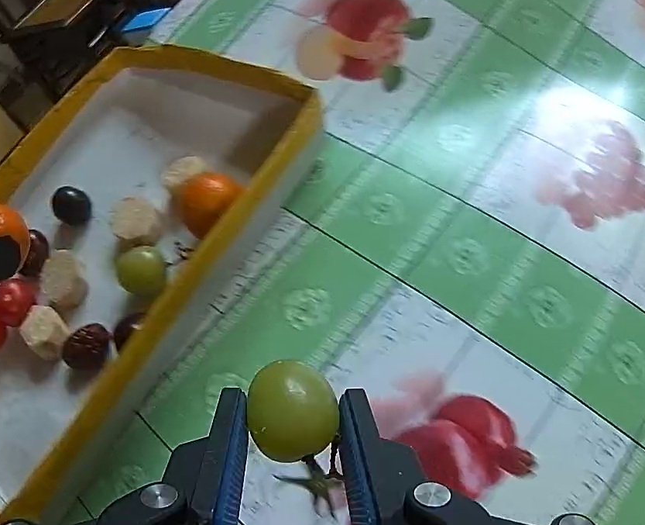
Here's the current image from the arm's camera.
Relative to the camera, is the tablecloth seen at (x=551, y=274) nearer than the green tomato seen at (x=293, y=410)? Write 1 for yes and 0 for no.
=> 0
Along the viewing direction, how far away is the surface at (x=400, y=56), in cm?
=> 29.5 cm
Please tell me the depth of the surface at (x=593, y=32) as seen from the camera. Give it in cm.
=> 28.7 cm
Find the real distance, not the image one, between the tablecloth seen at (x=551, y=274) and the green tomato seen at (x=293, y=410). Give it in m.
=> 0.167 m
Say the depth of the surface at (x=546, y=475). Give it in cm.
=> 17.6 cm
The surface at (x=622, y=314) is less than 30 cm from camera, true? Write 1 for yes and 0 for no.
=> 1
